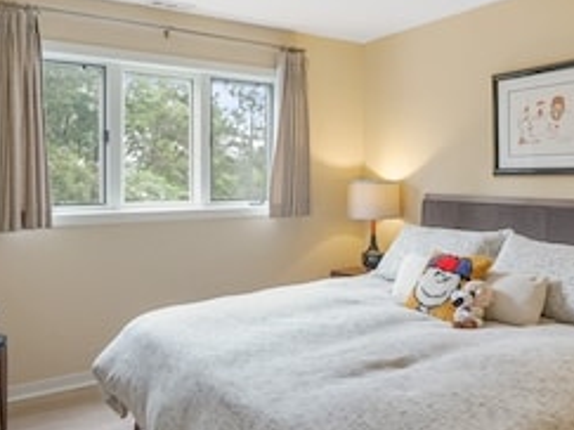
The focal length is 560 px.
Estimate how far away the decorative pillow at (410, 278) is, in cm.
298.3
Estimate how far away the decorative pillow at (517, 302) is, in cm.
255.2
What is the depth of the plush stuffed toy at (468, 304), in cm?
256.7
